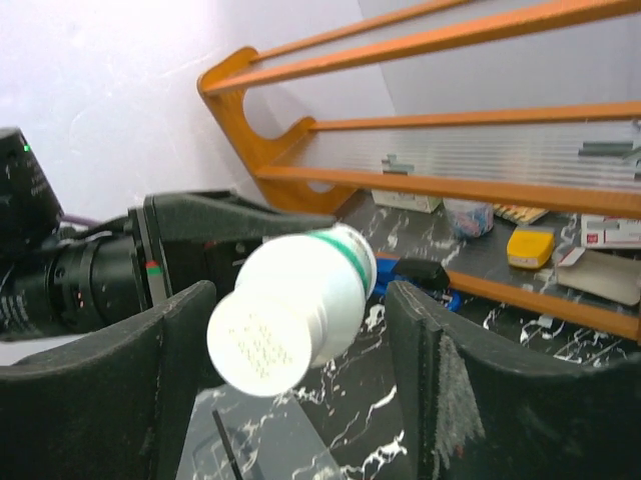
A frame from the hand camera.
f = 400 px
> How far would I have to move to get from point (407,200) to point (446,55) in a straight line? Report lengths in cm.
~23.7cm
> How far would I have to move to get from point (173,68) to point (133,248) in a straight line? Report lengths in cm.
~44.8cm
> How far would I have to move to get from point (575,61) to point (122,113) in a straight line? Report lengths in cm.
~59.1cm
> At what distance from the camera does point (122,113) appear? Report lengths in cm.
53.2cm.
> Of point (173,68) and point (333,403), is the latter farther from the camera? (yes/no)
No.
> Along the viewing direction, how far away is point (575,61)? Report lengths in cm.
Looks like 48.5cm.
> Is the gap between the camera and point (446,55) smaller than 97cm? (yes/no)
Yes.
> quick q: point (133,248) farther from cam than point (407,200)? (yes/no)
No.
